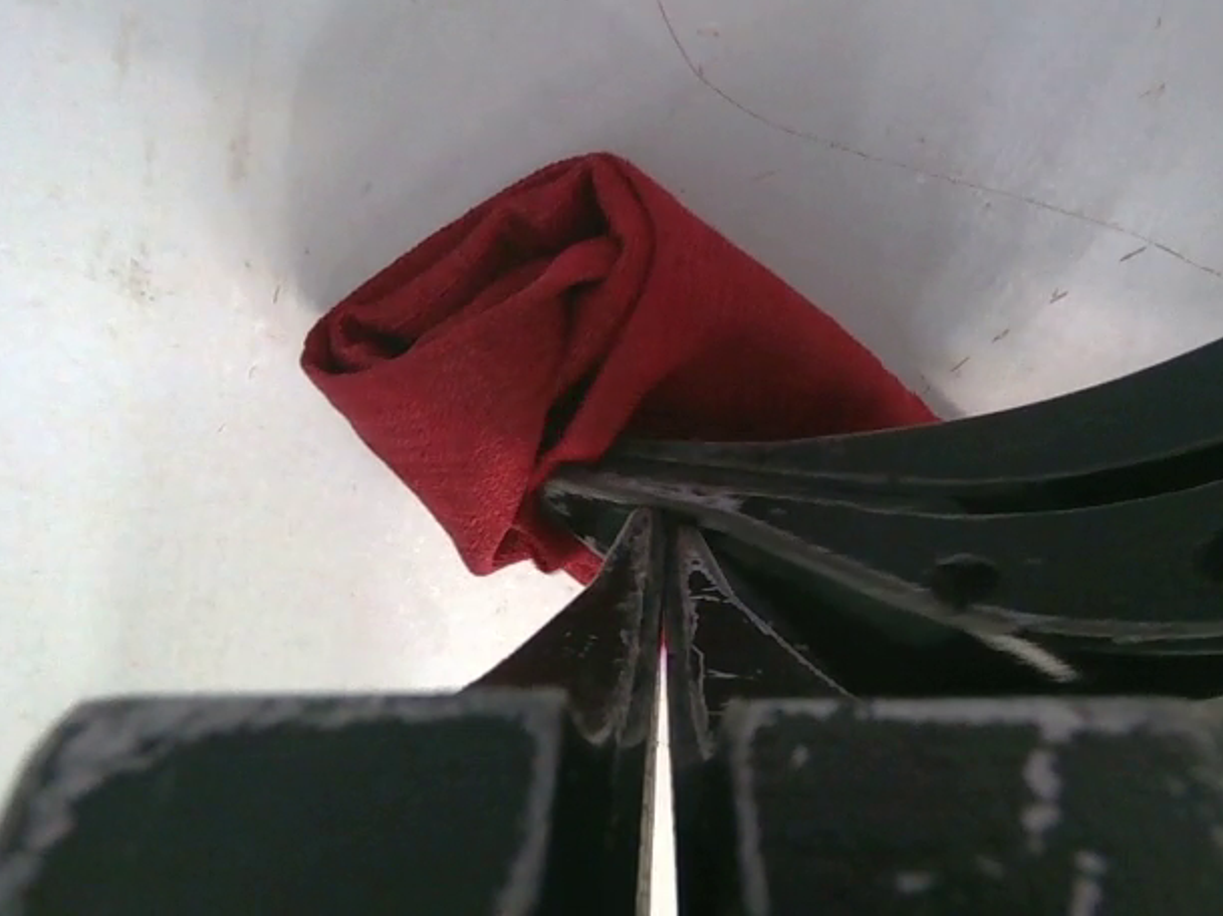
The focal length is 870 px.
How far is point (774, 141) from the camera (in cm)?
16.3
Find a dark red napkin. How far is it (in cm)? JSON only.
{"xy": [575, 324], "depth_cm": 14.1}
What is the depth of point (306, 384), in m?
0.17
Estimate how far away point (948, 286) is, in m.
0.19
